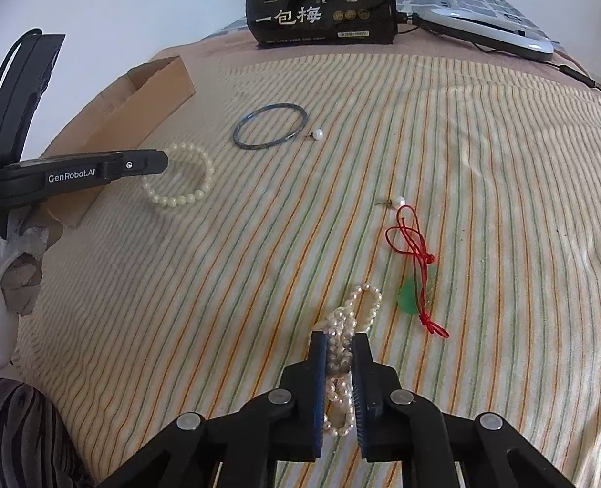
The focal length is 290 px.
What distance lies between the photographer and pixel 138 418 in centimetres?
13.6

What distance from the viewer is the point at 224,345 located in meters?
0.151

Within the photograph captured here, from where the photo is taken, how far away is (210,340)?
15.4 centimetres

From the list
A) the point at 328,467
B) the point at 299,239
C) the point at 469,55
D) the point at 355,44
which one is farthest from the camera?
the point at 355,44

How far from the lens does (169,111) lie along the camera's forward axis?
33.8 centimetres

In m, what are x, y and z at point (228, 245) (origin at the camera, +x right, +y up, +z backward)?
(-0.047, -0.001, -0.188)

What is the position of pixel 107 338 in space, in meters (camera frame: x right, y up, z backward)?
(-0.144, -0.065, -0.173)

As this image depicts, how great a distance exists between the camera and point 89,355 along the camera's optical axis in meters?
0.169

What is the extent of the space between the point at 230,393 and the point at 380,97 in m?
0.267

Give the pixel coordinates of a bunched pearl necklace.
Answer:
(355, 309)

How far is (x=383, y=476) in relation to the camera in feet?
0.315

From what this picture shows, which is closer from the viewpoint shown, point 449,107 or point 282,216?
point 282,216

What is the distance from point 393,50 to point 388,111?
19.3 centimetres

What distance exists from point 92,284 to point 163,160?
0.401ft

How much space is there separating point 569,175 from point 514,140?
0.185 feet

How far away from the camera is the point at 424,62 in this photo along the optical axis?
28.1cm

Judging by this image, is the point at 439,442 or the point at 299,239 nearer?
the point at 439,442

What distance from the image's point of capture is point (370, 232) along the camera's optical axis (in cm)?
17.0
